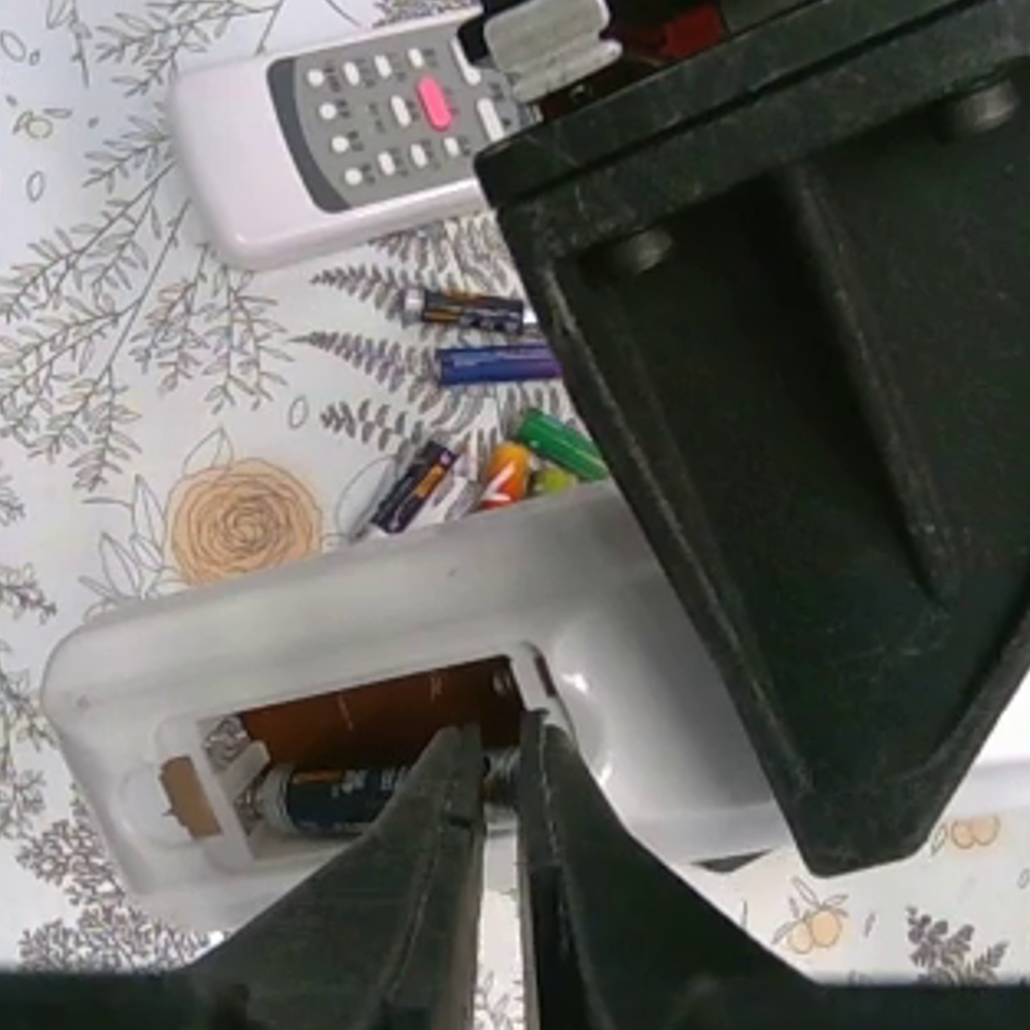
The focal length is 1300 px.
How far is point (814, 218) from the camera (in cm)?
10.7
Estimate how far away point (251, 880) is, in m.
0.175
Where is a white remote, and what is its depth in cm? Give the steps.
Position in the image: (330, 146)
Edge pixels: (330, 44), (371, 234)
Size in pixels = √((371 - 330)² + (234 - 44)²) = 194 px
True size ≈ 5.3 cm
Distance = focal length · true size / size in pixels = 1300 · 5.3 / 194 = 35.5 cm
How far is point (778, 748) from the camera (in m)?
0.135
